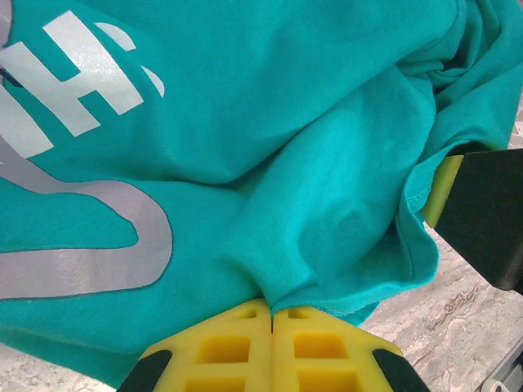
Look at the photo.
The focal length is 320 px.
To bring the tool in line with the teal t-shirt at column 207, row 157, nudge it left.
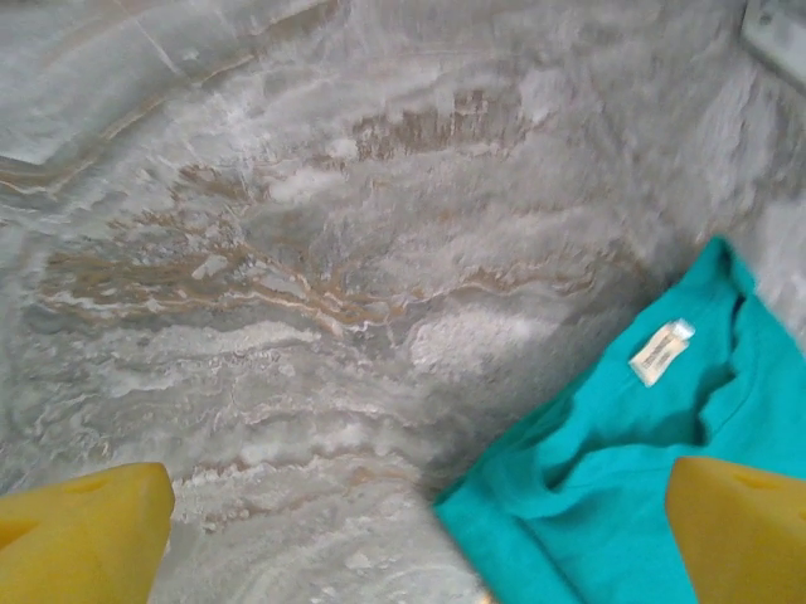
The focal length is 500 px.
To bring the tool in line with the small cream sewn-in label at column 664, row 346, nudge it right.
